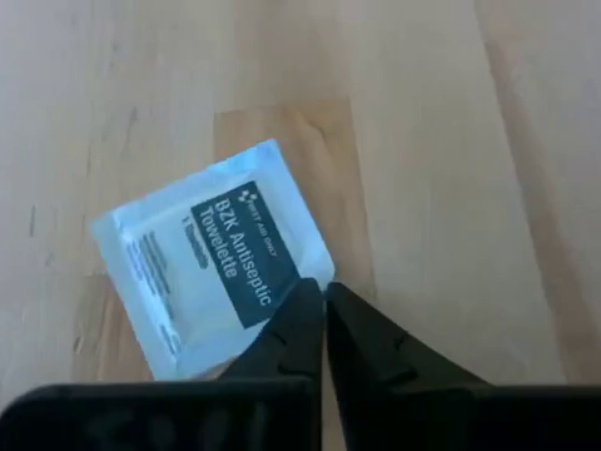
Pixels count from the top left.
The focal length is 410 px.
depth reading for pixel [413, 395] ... 52 millimetres
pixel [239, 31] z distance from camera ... 101 millimetres
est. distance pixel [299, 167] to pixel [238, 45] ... 35 millimetres
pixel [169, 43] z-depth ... 102 millimetres
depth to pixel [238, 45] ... 100 millimetres
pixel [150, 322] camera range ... 88 millimetres
